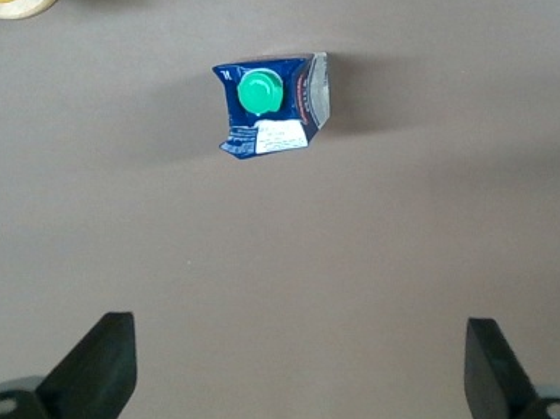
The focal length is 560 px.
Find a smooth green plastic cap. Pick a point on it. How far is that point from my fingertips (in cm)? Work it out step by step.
Where the fingertips would meet: pixel (301, 349), depth ≈ 16.4 cm
Smooth green plastic cap: pixel (260, 86), depth ≈ 40.4 cm
Ahead = object depth − fingertip depth = 40.4 − 16.4 = 24.0 cm
Right of the fingertips ≈ -4.4 cm
Down from the fingertips ≈ -9.8 cm
Straight-line distance = √(ahead² + right² + down²) = √(24.0² + (-4.4)² + (-9.8)²) = 26.3 cm
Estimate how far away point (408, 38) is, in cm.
59.3
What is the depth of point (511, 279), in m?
0.633
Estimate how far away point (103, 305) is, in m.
0.659
